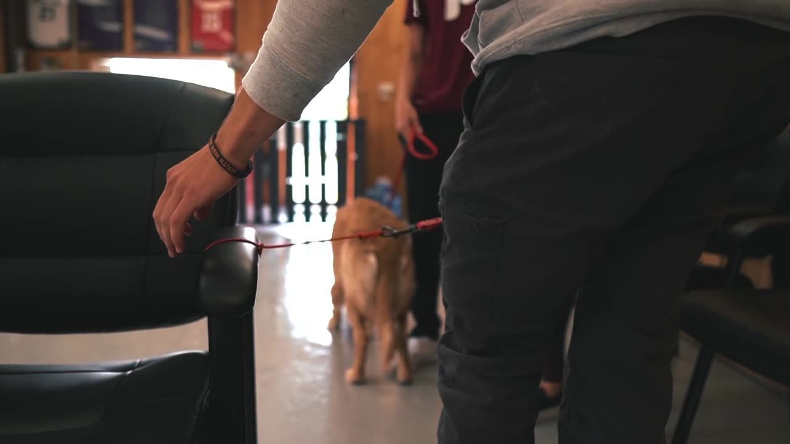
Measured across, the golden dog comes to 0.3 meters.
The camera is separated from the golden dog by 2.9 meters.
